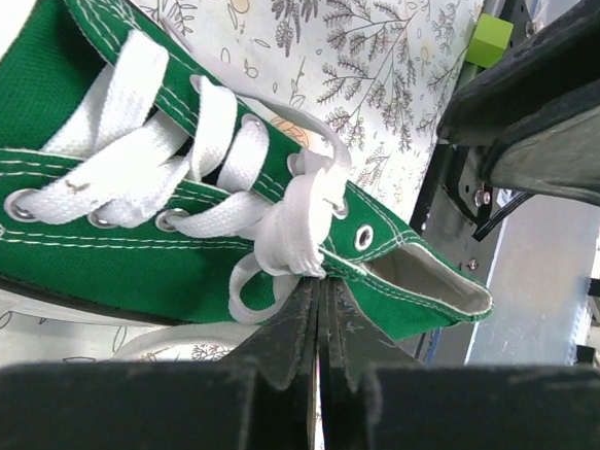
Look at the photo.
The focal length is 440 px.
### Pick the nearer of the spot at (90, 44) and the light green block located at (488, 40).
The spot at (90, 44)

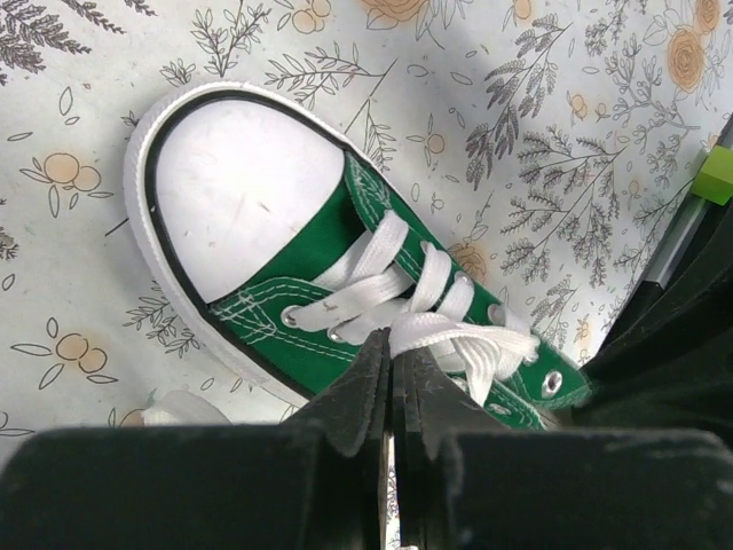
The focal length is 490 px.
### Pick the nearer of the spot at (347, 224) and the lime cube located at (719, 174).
The spot at (347, 224)

